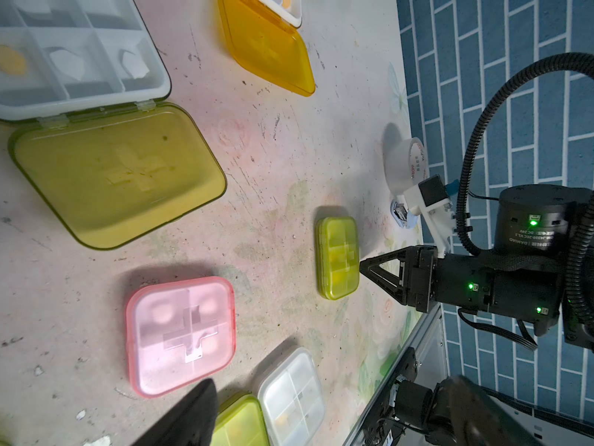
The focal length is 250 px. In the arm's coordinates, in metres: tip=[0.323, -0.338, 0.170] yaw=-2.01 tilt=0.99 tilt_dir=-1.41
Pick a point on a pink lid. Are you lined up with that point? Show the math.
Pink lid: pixel (179, 314)
Where the gripper would land, going straight down: (184, 317)
Offset right in the image ≈ -0.003 m
Offset up in the image ≈ 0.002 m
Image right, in the arm's axes = (cos(yaw), sin(yaw)) = (cos(-2.01), sin(-2.01)) = (-0.425, -0.905)
Image up, in the arm's axes = (-sin(yaw), cos(yaw)) = (0.905, -0.425)
Move = offset right · image right + offset up · image up = -0.003 · (-0.425, -0.905) + 0.002 · (0.905, -0.425) = (0.003, 0.002) m
Goal = tip + move = (0.323, -0.338) + (0.003, 0.002) = (0.326, -0.336) m
Length of the move = √(0.003² + 0.002²) = 0.004 m
Lined up (within 0.02 m)? 0.004 < 0.02, so yes
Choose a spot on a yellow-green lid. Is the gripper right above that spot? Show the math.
Yellow-green lid: pixel (338, 239)
Where the gripper would land, going straight down: (184, 317)
Offset right in the image ≈ 0.176 m
Offset up in the image ≈ 0.056 m
Image right, in the arm's axes = (cos(yaw), sin(yaw)) = (cos(-2.01), sin(-2.01)) = (-0.425, -0.905)
Image up, in the arm's axes = (-sin(yaw), cos(yaw)) = (0.905, -0.425)
Move = offset right · image right + offset up · image up = 0.176 · (-0.425, -0.905) + 0.056 · (0.905, -0.425) = (-0.024, -0.183) m
Goal = tip + move = (0.323, -0.338) + (-0.024, -0.183) = (0.299, -0.521) m
Length of the move = √((-0.024)² + (-0.183)²) = 0.185 m
Lined up (within 0.02 m)? 0.185 ≥ 0.02, so no
